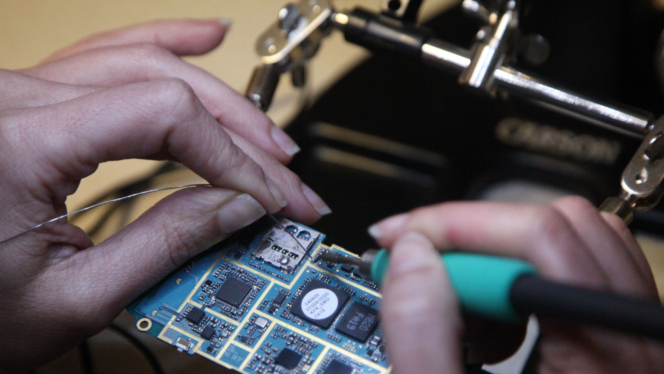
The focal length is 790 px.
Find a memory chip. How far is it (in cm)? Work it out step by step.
Pixel: (319, 303)
Edge pixels: (291, 309), (348, 297)
Size in the image = sqrt((348 - 291)**2 + (309 - 297)**2) = 58 px
Real size ~ 1.6 cm
Depth = focal length * real size / size in the image = 790 * 1.6 / 58 = 21.8 cm
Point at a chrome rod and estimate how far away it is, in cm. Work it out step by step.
Pixel: (544, 91)
Edge pixels: (421, 50), (649, 129)
Size in the image = sqrt((649 - 421)**2 + (129 - 50)**2) = 241 px
Real size ~ 7.1 cm
Depth = focal length * real size / size in the image = 790 * 7.1 / 241 = 23.3 cm
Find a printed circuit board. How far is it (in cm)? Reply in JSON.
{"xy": [281, 321], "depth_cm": 21.2}
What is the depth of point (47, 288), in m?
0.213
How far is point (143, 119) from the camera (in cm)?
20.7
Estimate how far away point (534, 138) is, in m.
0.286
